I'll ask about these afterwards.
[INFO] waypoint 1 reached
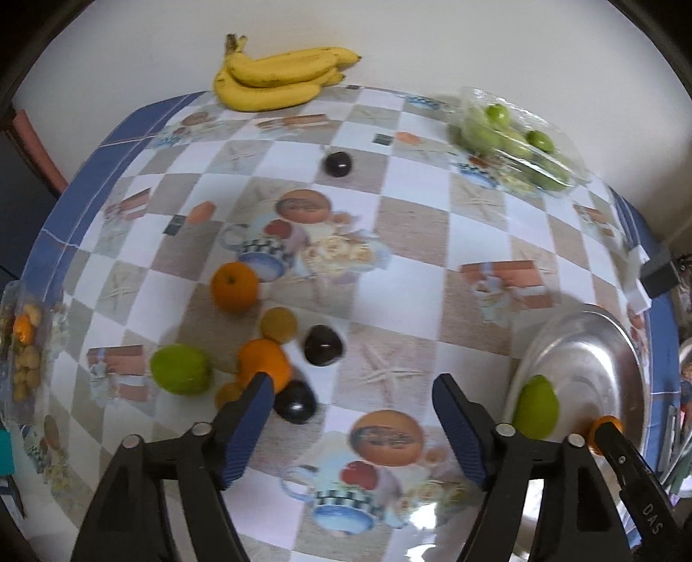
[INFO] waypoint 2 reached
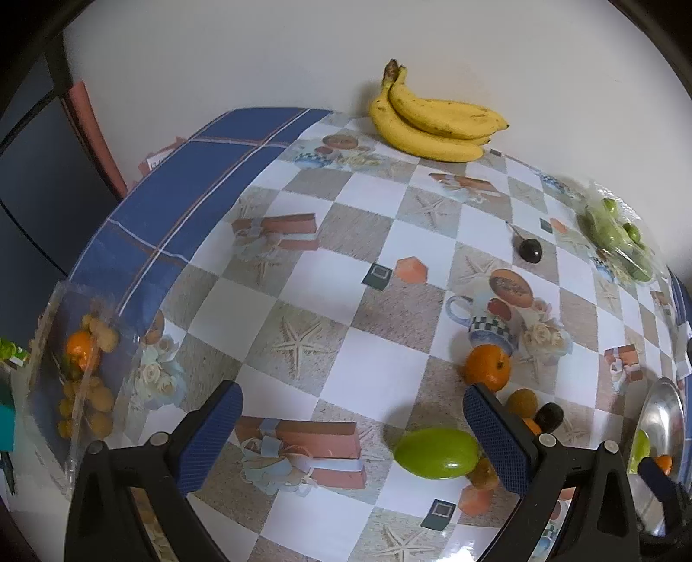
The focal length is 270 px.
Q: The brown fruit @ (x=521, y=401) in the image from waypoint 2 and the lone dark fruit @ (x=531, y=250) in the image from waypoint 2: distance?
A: 15.8 cm
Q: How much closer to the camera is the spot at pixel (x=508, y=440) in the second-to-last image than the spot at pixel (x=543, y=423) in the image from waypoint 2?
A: 9.0 cm
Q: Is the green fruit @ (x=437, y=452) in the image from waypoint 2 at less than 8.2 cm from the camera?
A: no
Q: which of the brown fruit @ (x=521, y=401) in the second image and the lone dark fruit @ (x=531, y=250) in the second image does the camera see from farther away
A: the lone dark fruit
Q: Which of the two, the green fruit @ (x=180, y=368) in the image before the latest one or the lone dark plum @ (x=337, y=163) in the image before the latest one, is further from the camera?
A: the lone dark plum
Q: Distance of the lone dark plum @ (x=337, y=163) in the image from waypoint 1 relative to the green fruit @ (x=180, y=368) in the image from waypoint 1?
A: 21.5 cm
